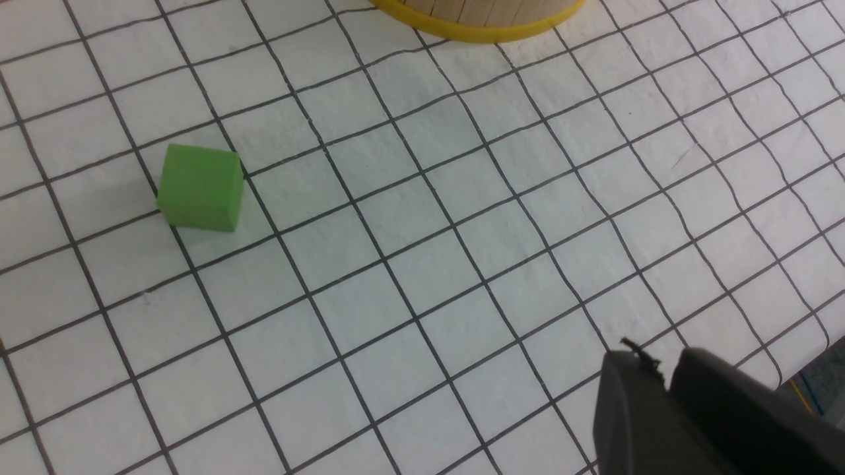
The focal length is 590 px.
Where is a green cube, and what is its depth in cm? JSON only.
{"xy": [201, 190], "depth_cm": 31.4}
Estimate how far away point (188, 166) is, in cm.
31.7
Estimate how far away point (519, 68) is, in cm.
43.2
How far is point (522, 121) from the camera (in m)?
0.42
